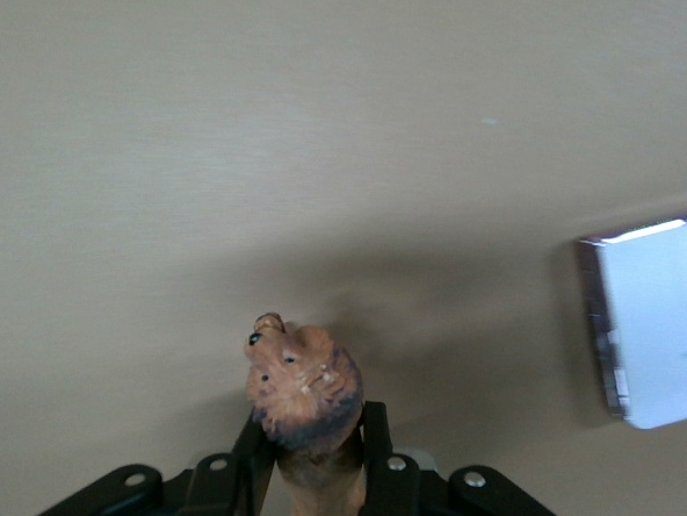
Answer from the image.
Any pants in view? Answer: nope
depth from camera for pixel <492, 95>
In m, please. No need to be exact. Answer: about 0.19 meters
